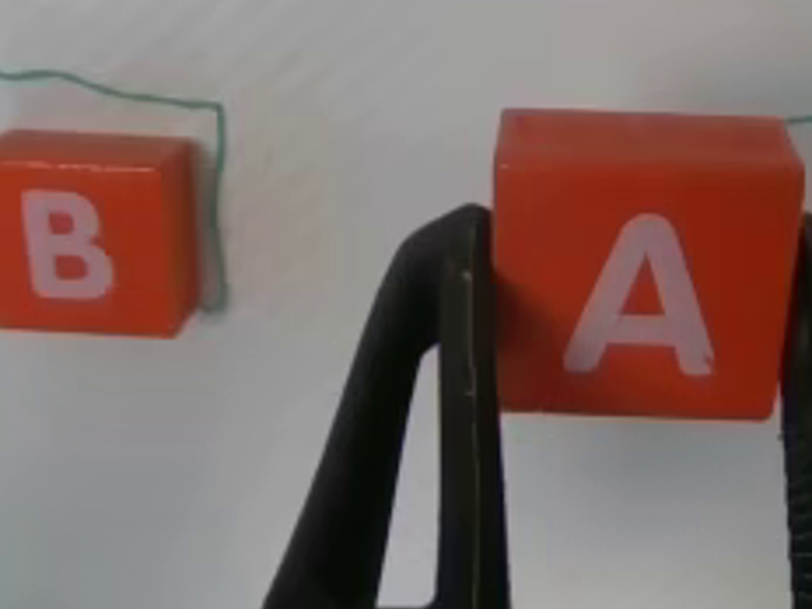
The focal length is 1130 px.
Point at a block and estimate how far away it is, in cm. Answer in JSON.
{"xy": [642, 197], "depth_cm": 10.9}
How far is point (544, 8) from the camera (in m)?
0.173
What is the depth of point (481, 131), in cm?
18.0
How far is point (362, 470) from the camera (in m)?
0.092
